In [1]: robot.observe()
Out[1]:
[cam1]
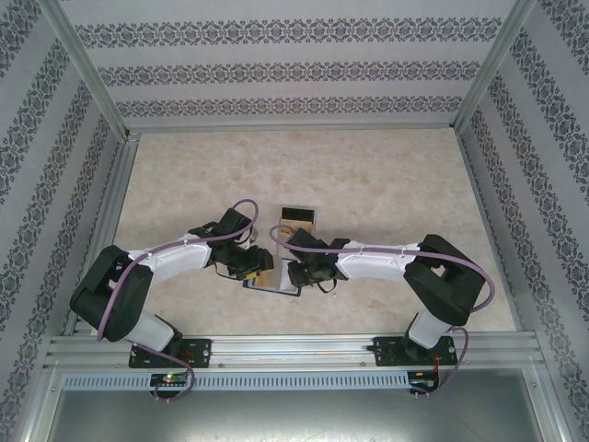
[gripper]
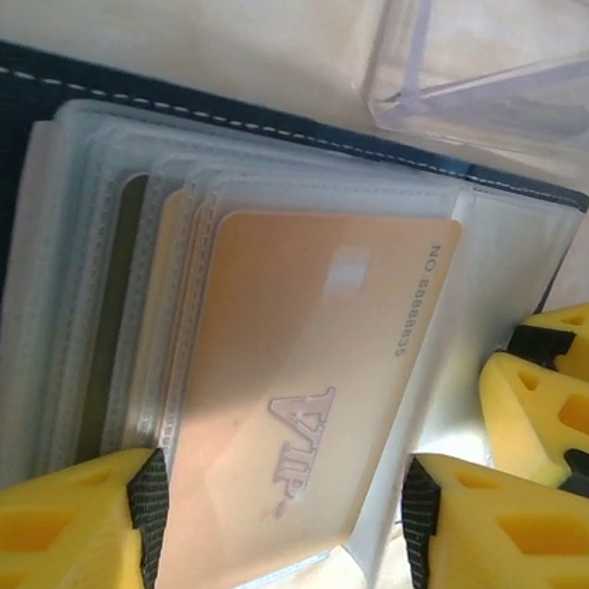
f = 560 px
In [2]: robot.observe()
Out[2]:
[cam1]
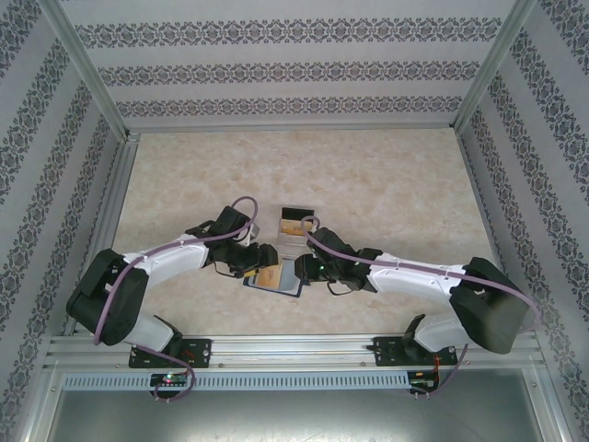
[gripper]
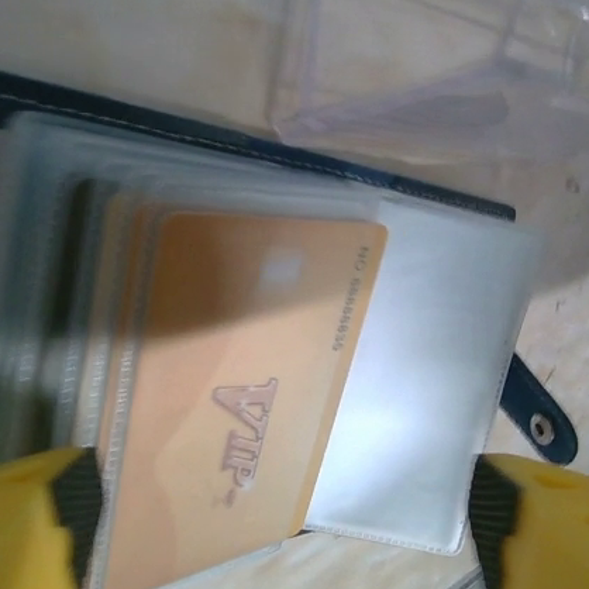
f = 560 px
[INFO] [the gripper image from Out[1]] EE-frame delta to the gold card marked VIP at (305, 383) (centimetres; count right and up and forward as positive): (0.4, 0.9, 1.4)
